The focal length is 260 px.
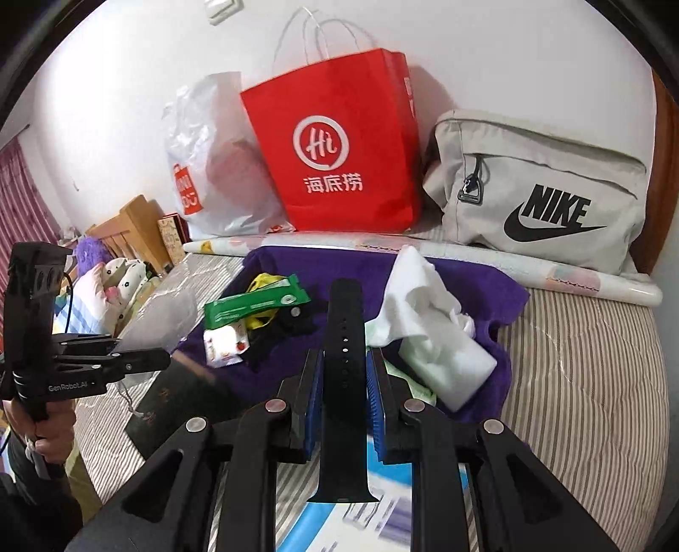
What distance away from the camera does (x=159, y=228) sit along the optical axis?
800 mm

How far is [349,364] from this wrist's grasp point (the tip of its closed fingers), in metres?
0.009

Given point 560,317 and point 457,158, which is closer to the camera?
point 560,317

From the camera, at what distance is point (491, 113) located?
226 mm

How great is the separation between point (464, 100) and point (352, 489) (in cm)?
46.4

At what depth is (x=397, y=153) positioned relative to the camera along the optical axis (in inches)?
11.83

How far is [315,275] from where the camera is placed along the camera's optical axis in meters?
0.35

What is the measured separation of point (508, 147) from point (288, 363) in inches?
14.00

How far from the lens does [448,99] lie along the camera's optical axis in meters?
0.30

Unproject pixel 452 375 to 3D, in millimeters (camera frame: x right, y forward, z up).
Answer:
(79, 174, -64)

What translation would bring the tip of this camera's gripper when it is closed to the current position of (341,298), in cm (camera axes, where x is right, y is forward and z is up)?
(-0.3, 2.1, 3.1)

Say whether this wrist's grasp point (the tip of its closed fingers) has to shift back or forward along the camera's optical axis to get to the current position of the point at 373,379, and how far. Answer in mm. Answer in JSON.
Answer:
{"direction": "back", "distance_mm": 31}

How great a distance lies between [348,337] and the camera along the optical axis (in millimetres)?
131

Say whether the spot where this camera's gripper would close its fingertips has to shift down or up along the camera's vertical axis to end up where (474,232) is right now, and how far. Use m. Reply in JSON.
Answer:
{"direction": "up", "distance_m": 0.107}

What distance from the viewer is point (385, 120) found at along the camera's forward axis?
271mm

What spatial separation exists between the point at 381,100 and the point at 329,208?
19.2cm

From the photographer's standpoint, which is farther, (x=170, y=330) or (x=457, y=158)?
(x=457, y=158)

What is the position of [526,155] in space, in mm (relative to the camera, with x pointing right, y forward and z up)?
(212, 221, 156)

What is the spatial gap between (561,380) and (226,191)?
53.5cm

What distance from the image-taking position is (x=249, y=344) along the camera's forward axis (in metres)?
0.27

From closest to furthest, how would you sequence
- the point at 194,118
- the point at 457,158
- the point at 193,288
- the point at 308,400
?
1. the point at 308,400
2. the point at 457,158
3. the point at 194,118
4. the point at 193,288

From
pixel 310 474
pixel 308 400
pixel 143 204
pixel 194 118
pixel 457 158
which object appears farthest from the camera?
pixel 143 204

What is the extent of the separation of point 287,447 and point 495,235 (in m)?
0.31

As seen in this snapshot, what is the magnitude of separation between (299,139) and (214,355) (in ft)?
1.02

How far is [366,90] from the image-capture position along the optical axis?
249mm

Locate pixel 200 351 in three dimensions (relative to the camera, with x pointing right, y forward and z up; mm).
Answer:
(-176, 276, -76)
